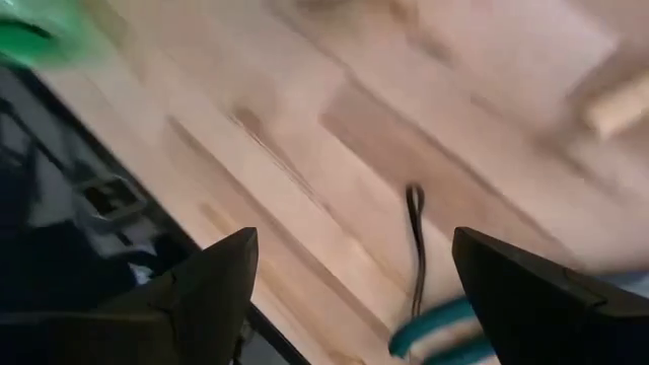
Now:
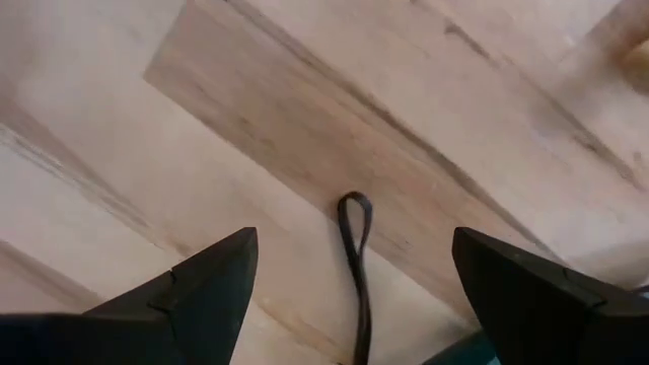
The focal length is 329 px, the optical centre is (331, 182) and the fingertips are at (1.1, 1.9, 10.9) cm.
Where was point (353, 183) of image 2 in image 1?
[415, 178]
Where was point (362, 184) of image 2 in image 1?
[422, 176]
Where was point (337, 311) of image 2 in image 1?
[406, 258]
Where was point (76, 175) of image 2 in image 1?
[285, 166]
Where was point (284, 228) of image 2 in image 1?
[378, 202]
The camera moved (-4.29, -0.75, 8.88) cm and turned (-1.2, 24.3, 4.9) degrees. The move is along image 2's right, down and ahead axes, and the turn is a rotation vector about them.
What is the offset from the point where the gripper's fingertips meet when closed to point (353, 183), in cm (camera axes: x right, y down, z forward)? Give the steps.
In image 1: (415, 178)
Lens distortion: small
With the camera's turn undone = (415, 178) rotated by (1.2, -24.3, -4.9) degrees = (272, 170)
Shift in x = 272 - 353 = -81 px
Pixels from centre = 272 - 331 = -59 px
Depth = (focal length × move right - pixels from centre × move ahead) / shift = (329 × (-4.29) - (-59) × 8.88) / (-81) = (-1411.41 - (-523.92)) / (-81) = -887.49 / (-81) = 11.0 cm
Right of the camera = (x - centre x) × depth / focal length = (353 - 331) × 11.0 / 329 = 0.7 cm
Down from the camera = (y - centre y) × depth / focal length = (183 - 182) × 11.0 / 329 = 0.0 cm
Offset = (right, down, depth) - fingertips = (0.7, 0.0, 11.0) - (1.1, 1.9, 10.9) = (-0.4, -1.9, 0.1) cm
If I closed now, would that point be between the fingertips? maybe
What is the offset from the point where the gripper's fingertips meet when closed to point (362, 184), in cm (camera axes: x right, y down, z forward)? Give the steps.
In image 1: (422, 176)
Lens distortion: small
With the camera's turn undone = (422, 176) rotated by (1.2, -24.3, -4.9) degrees = (279, 168)
Shift in x = 279 - 362 = -83 px
Pixels from centre = 279 - 331 = -52 px
Depth = (focal length × move right - pixels from centre × move ahead) / shift = (329 × (-4.29) - (-52) × 8.88) / (-83) = (-1411.41 - (-461.76)) / (-83) = -949.65 / (-83) = 11.4 cm
Right of the camera = (x - centre x) × depth / focal length = (362 - 331) × 11.4 / 329 = 1.1 cm
Down from the camera = (y - centre y) × depth / focal length = (184 - 182) × 11.4 / 329 = 0.1 cm
Offset = (right, down, depth) - fingertips = (1.1, 0.1, 11.4) - (1.1, 1.9, 10.9) = (0.0, -1.8, 0.5) cm
If I closed now, would that point be between the fingertips? maybe
